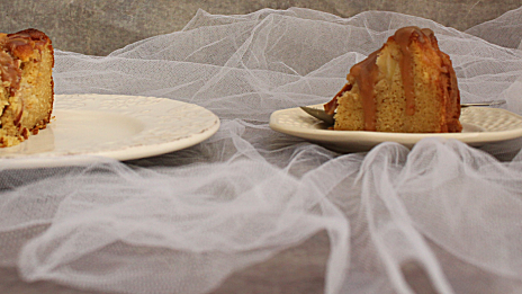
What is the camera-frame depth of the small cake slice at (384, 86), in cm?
77.0
